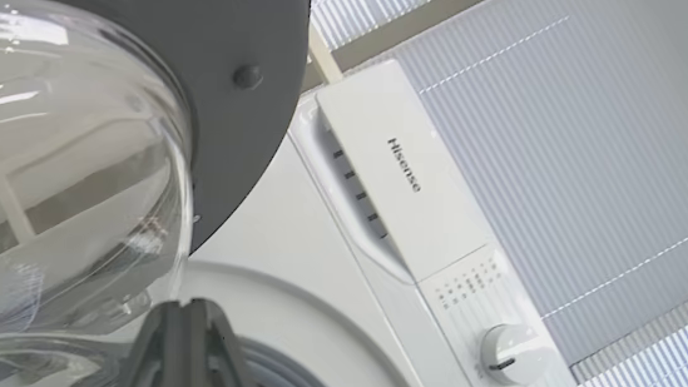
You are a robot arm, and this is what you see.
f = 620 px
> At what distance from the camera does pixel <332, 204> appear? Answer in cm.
Approximately 53.2 centimeters.
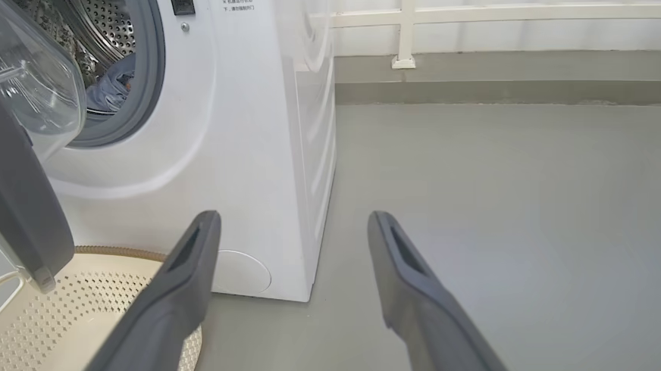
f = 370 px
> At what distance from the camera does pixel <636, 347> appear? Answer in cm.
Approximately 53.4 centimeters.
